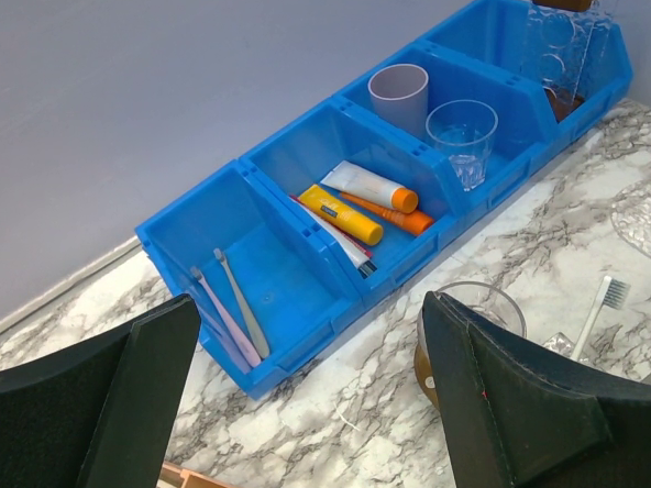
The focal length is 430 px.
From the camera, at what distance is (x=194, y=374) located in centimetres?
50.9

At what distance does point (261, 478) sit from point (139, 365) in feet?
1.242

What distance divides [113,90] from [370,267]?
39.4 centimetres

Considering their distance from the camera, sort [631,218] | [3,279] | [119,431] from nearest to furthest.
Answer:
[119,431] → [631,218] → [3,279]

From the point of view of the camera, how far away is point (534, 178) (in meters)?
0.552

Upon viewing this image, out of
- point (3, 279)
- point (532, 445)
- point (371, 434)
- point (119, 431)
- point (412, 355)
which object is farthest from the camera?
point (3, 279)

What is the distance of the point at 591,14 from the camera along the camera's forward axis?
45.3 cm

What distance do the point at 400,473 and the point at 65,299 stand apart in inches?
21.02

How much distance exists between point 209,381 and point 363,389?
182 mm

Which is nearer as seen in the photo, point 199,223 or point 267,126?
point 199,223

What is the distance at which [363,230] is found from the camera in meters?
0.534

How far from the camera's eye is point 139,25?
1.720 feet

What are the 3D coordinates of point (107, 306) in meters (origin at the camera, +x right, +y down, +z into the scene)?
(-0.309, 0.088, 0.610)

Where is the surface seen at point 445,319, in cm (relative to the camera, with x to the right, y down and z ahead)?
(3.5, 2.2, 12.4)

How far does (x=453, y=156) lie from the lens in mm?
515

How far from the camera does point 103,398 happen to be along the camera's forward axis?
0.283ft

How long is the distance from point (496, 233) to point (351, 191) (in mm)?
192

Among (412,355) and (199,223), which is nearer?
(412,355)

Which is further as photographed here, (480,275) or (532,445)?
(480,275)

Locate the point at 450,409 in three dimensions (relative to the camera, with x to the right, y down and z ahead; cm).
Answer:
(3.5, 4.6, 11.9)

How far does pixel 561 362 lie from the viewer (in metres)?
0.086

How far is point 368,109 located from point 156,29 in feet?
0.944

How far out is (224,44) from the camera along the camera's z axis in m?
0.591
